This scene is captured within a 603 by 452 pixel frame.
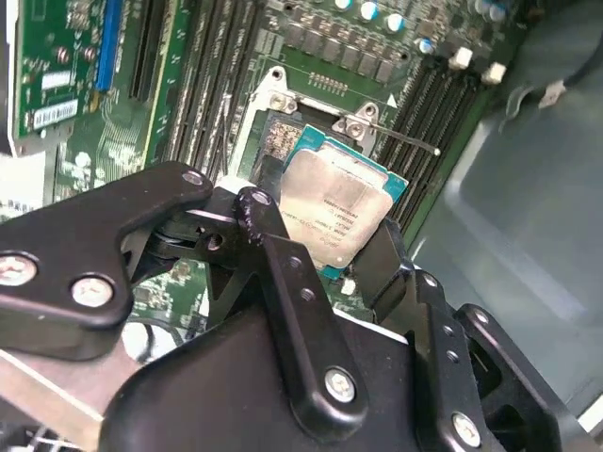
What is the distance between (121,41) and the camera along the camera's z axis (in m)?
0.196

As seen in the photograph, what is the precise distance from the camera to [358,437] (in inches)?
2.46

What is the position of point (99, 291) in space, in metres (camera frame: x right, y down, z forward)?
(-0.034, 0.011, 0.062)

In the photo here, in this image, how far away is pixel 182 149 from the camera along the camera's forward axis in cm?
21.8

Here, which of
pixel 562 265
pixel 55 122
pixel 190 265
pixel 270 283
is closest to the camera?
pixel 270 283

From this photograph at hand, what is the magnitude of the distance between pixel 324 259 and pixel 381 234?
0.084 ft

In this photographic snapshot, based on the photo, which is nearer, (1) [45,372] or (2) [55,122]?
(1) [45,372]

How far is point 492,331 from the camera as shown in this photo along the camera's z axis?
0.111 metres

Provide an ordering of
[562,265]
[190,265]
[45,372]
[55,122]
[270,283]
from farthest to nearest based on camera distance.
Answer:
[190,265]
[55,122]
[562,265]
[270,283]
[45,372]

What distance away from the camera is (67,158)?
0.221 m

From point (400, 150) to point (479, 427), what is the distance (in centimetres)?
17.7

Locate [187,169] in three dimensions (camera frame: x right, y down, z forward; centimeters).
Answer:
(-3.3, -1.6, 11.0)

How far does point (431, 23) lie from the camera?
19.6 cm

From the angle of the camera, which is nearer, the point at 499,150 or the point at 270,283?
the point at 270,283

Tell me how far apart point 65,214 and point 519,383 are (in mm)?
115

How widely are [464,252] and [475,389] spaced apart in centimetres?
13.3

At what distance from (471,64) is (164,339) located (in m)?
0.284

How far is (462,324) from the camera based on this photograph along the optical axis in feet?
0.374

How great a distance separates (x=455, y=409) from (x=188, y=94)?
0.194 meters

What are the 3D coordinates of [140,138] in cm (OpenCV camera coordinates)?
(-9.4, -5.0, 21.9)

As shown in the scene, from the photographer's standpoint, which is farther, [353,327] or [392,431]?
[353,327]

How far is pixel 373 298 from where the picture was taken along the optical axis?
13.5cm

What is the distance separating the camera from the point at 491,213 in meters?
0.194
